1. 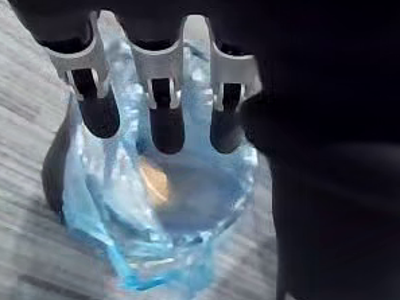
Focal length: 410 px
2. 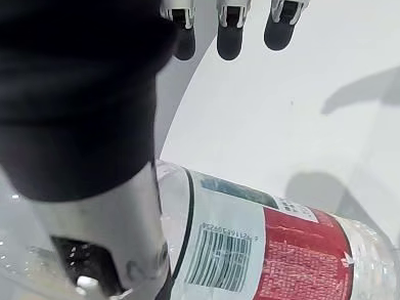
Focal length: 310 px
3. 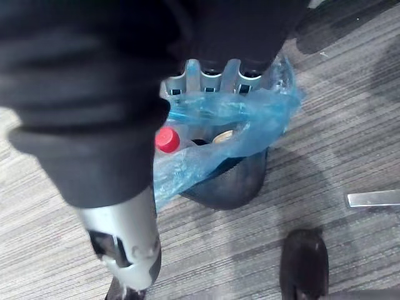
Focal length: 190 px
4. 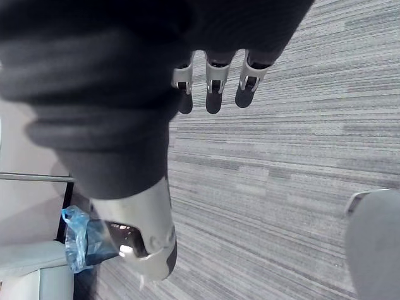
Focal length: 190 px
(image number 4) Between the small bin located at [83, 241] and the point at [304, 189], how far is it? 92.2 cm.
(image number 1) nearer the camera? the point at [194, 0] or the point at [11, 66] The point at [194, 0].
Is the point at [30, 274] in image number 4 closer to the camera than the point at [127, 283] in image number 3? No.
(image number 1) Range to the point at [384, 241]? 5.6 cm.
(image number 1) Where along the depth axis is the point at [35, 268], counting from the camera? 58.1 cm.
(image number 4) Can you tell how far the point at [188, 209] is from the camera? 75.0 cm.
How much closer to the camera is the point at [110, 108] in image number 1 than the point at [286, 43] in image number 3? 30.0 cm.
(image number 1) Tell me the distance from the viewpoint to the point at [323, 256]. 6.3 cm.
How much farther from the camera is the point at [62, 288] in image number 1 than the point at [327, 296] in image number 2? 45.4 cm.
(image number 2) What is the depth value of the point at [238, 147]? 36.8 cm.
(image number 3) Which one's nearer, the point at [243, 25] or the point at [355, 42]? The point at [243, 25].
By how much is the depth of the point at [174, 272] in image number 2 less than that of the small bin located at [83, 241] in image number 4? 72.0 cm.
